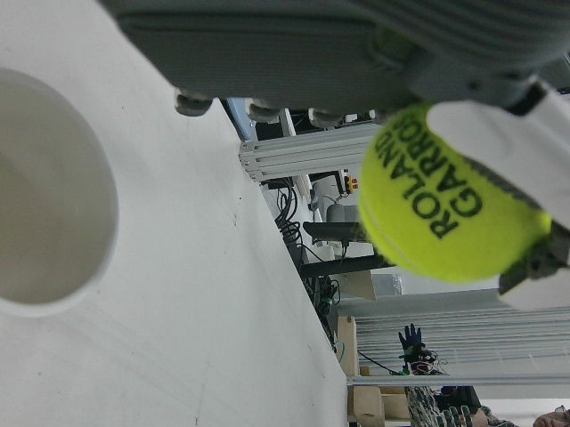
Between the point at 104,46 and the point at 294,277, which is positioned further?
the point at 294,277

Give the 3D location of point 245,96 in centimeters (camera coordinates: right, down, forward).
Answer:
(-1.0, -2.7, 9.7)

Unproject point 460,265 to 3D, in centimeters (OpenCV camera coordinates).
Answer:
(5.7, 1.8, 13.6)

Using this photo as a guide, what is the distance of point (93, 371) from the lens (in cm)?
30.4

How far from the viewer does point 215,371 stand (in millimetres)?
503

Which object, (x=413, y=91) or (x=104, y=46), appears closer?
(x=413, y=91)

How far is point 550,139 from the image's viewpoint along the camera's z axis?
0.303ft

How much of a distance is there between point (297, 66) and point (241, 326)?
555 millimetres

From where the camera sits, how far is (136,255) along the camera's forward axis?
370 millimetres

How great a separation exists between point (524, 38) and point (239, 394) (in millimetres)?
580

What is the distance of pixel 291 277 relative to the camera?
3.013 feet

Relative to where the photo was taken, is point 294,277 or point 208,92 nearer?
point 208,92

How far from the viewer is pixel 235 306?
1.917 ft

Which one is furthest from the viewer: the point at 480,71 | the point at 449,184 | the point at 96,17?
the point at 96,17

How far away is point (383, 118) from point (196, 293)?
0.398 m

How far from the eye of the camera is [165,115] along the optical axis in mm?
446

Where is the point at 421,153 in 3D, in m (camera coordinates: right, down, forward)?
(0.041, -0.018, 0.126)

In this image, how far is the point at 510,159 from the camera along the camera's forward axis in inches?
3.82

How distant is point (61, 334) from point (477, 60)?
301 millimetres

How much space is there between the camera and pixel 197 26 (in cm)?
7.9

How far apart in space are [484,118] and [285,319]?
2.558 feet

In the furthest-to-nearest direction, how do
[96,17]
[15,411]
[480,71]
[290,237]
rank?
[290,237] → [96,17] → [15,411] → [480,71]

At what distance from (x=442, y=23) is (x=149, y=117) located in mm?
392
